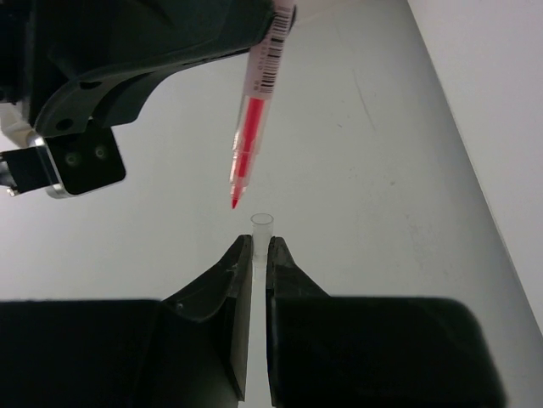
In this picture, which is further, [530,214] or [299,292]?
[530,214]

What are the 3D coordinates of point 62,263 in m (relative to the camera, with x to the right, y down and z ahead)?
(-0.545, 0.143, 0.845)

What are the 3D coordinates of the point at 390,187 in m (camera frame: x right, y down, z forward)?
(0.248, -0.044, 0.704)

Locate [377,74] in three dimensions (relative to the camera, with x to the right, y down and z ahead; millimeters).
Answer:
(243, -315, 777)

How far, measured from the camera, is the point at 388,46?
2.583 ft

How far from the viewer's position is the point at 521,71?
41.1 cm

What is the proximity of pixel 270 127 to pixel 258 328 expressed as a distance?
1.519ft

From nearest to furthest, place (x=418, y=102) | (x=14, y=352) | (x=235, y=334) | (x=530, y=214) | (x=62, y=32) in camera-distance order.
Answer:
(x=14, y=352), (x=235, y=334), (x=62, y=32), (x=530, y=214), (x=418, y=102)

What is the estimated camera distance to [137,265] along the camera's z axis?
79.4 cm

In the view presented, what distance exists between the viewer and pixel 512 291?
59.7 centimetres

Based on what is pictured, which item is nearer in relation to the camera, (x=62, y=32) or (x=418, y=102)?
(x=62, y=32)

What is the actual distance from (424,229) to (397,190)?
97mm

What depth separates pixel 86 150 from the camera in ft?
0.651

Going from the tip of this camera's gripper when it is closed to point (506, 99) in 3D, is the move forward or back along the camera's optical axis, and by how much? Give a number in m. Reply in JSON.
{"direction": "forward", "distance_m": 0.305}

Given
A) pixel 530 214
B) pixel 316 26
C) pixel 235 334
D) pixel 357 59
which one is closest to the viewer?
pixel 235 334

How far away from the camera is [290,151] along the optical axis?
78.4 centimetres

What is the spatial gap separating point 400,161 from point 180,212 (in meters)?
0.515

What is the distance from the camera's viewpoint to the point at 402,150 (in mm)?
717

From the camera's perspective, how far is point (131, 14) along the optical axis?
0.109m

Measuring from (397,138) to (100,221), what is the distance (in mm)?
752

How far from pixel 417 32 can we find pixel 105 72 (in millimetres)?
850

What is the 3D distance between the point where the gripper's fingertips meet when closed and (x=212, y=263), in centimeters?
61.8

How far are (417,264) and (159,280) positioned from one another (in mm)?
566

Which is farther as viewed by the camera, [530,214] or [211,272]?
[530,214]

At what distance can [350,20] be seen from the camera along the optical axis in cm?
83.2

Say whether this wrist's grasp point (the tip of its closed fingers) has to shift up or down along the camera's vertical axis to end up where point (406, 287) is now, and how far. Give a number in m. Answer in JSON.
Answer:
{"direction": "down", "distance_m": 0.139}

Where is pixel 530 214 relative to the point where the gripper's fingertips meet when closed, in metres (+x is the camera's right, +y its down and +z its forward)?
(0.369, -0.007, 0.313)
